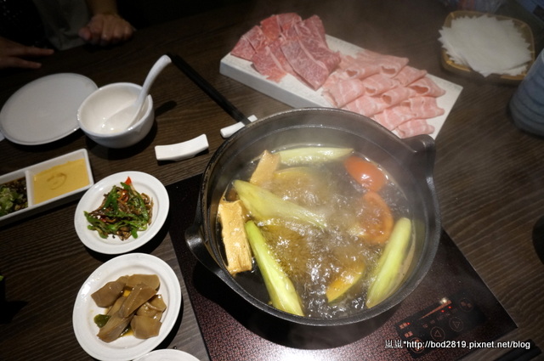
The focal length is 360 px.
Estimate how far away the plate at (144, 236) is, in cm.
47.7
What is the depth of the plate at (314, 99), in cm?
59.7
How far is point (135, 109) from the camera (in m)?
0.531
